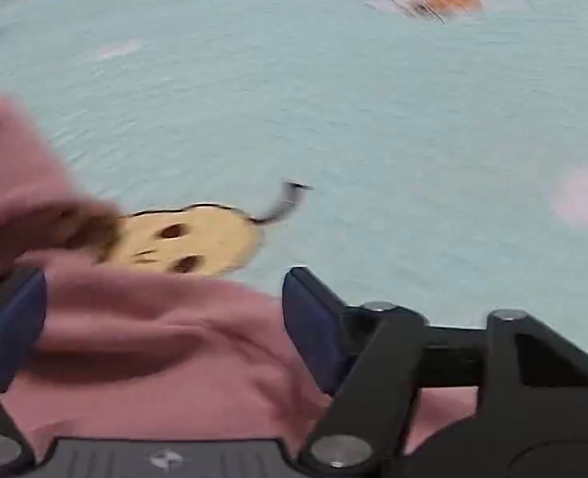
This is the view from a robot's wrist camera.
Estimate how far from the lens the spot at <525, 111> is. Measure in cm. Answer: 31.5 centimetres.
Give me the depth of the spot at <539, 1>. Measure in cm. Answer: 47.1 centimetres.
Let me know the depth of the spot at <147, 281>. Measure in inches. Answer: 7.0 inches.
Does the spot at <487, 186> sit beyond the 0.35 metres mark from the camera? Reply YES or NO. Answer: NO.
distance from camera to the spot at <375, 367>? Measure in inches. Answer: 3.3 inches.
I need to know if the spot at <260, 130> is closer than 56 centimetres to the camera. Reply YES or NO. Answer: YES.
